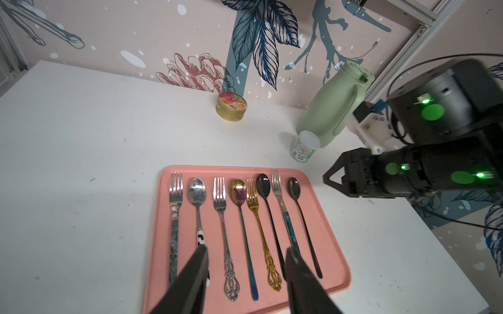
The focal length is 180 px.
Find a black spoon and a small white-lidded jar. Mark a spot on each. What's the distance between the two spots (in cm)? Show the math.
Black spoon: pixel (262, 180), depth ~ 42.7 cm
Small white-lidded jar: pixel (306, 144), depth ~ 50.9 cm
Offset in the image plane ~ 15.8 cm
Depth offset = 50.9 - 42.7 = 8.2 cm
Distance = sqrt(offset in the image plane**2 + depth offset**2) = sqrt(15.8**2 + 8.2**2) = 17.8 cm
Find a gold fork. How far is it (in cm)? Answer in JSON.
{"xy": [273, 275], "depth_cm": 32.3}
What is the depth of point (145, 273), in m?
0.269
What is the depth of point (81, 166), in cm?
33.5
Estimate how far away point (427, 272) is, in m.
0.447
